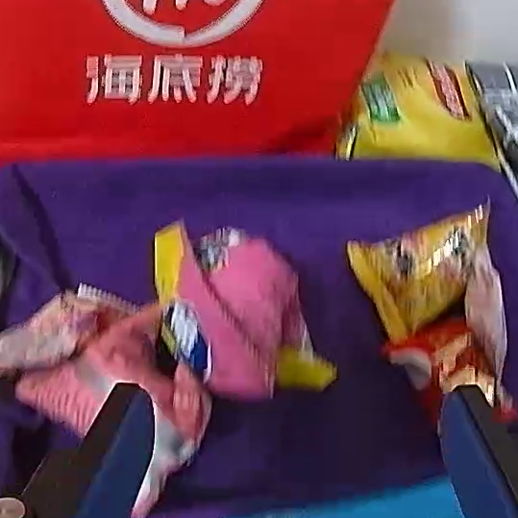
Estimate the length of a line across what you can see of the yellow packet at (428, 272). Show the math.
Actual size ≈ 5.0 cm
Edges: (417, 230), (440, 314)
Apparent size = √((440 - 417)² + (314 - 230)²) = 87 px
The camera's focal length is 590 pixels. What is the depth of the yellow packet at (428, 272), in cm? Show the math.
Distance from the camera = focal length · actual size / apparent size = 590 · 5.0 / 87 = 33.9 cm
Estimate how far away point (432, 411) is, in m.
0.297
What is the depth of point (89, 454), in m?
0.089
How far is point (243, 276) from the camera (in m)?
0.249
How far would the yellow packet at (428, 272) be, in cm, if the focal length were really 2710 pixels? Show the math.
Distance from the camera = focal length · actual size / apparent size = 2710 · 5.0 / 87 = 155.7 cm
